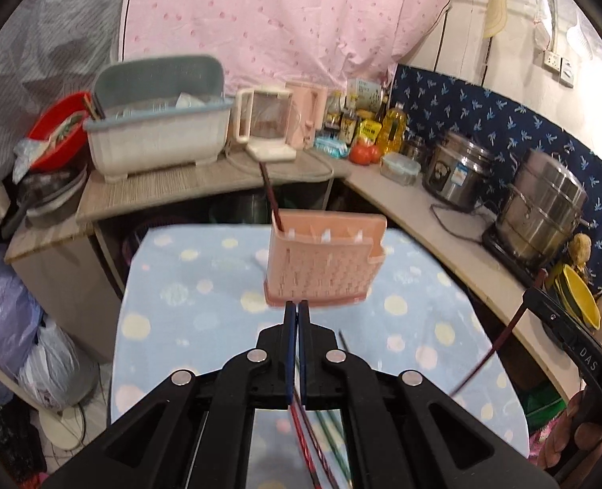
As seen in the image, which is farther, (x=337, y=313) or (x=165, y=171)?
(x=165, y=171)

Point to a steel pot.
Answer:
(544, 212)

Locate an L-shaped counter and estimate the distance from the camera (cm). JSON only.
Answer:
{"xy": [376, 180], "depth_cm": 81.9}

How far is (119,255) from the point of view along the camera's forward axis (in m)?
0.60

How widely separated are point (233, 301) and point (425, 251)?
1.645ft

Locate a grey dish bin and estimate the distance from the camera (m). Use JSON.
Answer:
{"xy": [157, 133], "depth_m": 0.468}

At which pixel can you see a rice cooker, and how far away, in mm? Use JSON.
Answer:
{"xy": [456, 173], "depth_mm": 710}

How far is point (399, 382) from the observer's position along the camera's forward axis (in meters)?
0.06

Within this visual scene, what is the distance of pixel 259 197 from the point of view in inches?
31.47

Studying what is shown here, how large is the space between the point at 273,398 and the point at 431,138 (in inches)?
52.11

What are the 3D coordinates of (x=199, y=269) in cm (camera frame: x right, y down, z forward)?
(-18.6, 4.6, 41.9)

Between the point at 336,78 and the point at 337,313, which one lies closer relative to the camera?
the point at 337,313

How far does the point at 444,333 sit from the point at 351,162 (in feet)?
2.35

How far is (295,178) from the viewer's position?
650 millimetres

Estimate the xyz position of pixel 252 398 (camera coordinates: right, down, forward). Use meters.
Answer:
(-0.015, 0.048, 0.064)

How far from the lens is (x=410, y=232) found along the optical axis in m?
0.62

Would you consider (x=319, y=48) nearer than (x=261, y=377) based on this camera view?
No

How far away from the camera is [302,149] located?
84.3 cm

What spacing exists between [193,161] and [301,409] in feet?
2.08

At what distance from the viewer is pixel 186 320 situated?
0.34m

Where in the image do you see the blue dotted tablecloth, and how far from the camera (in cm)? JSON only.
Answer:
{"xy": [201, 288], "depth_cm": 38.9}

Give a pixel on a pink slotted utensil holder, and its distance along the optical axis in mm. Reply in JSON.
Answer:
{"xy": [324, 264], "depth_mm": 347}

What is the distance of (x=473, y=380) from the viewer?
312 millimetres
